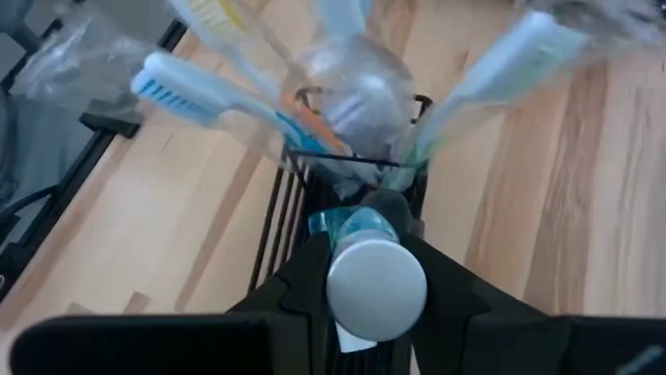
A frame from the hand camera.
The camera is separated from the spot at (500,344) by 5 centimeters.
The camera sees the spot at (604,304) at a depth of 22 centimeters.
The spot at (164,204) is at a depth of 28 centimeters.
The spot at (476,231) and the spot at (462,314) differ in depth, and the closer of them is the spot at (462,314).
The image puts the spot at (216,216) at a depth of 27 centimeters.
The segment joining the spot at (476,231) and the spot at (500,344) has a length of 21 centimeters.
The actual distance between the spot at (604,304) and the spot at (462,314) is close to 23 centimeters.
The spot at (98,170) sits 30 centimeters from the camera.
